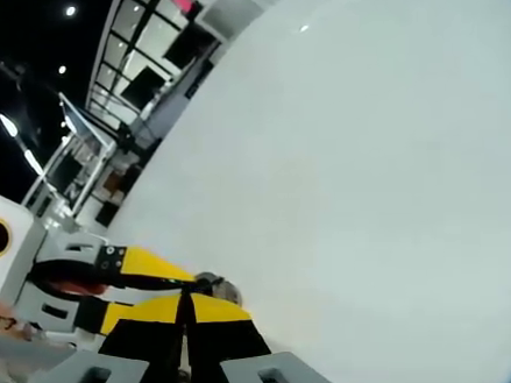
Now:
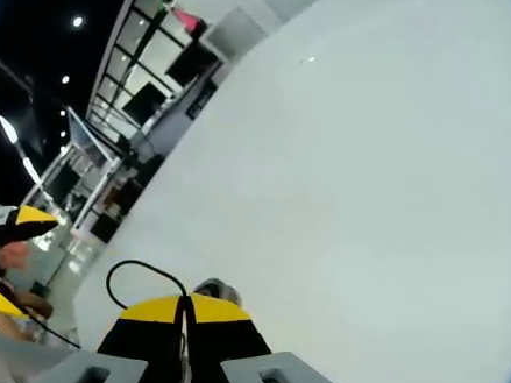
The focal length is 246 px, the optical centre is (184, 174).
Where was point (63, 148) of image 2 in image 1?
[64, 138]
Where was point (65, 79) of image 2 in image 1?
[62, 70]
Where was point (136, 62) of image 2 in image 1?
[133, 47]
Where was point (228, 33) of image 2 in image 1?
[224, 12]
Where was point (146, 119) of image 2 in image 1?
[145, 103]
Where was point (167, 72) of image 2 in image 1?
[164, 56]
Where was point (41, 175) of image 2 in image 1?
[44, 166]
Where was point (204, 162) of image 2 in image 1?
[200, 142]
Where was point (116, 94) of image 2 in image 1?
[115, 81]
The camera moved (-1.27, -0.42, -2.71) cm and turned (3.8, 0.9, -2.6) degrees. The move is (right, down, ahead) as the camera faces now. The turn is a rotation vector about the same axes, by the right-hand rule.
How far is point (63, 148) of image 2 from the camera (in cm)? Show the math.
Same point in image 1: (64, 138)
Lens distortion: too large to triangulate
Depth by eye ≈ 517.8 cm
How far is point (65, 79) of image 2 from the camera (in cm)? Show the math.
Same point in image 1: (62, 70)
Lens distortion: too large to triangulate
Depth by eye ≈ 387.4 cm
